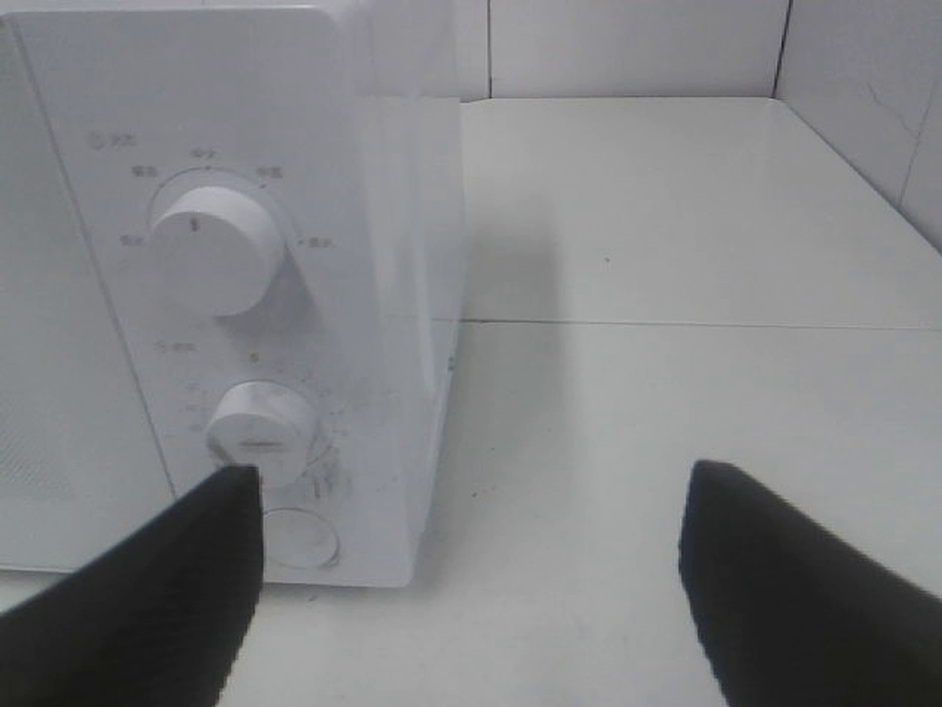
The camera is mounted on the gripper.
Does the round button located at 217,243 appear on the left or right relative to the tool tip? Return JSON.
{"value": "left"}

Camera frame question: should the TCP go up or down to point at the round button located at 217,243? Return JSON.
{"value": "up"}

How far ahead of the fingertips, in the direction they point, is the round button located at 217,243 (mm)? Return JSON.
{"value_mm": 111}

